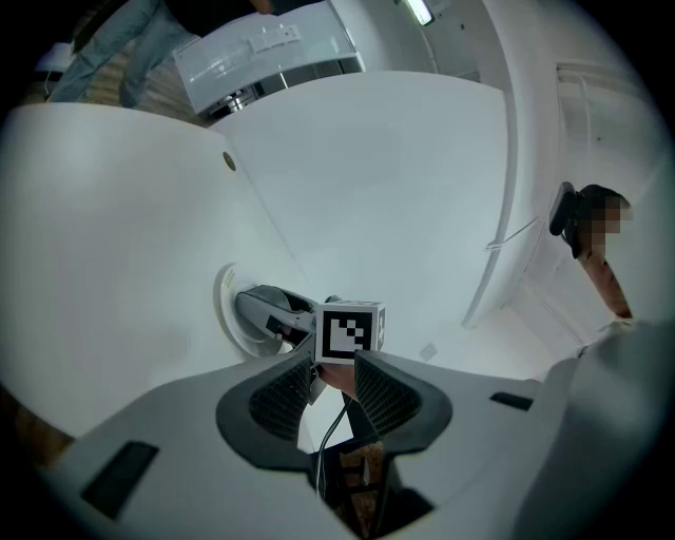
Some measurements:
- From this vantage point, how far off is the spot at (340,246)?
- 679 mm
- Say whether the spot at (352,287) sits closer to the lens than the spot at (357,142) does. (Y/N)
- N
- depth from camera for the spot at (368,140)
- 458 mm
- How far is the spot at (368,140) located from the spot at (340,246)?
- 423 mm
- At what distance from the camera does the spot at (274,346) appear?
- 255 mm
